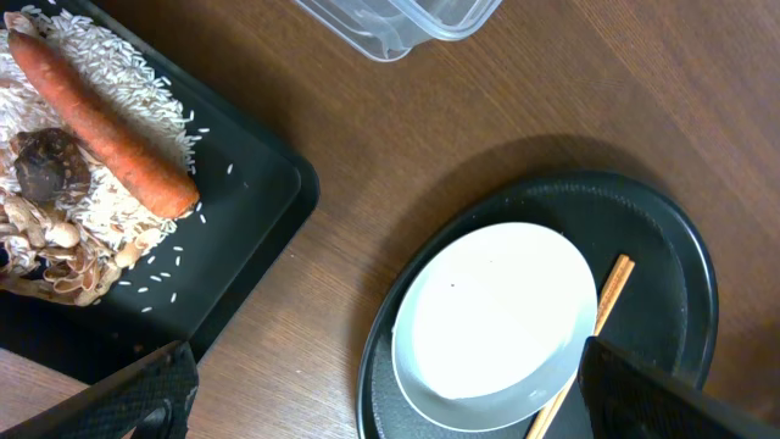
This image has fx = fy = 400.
1. If a person carried the carrot to the white bowl near [496, 317], would they be moving it farther from the camera or closer to the camera?
farther
2. With the white bowl near [496, 317] as the goal, is the required motion of the carrot to the left or to the right in the image?
right
3. is a 9 cm opening between the fingers wide enough for the white bowl near [496, 317]?
No
4. in the picture, is the carrot down or up relative to the white bowl near [496, 317]?
up
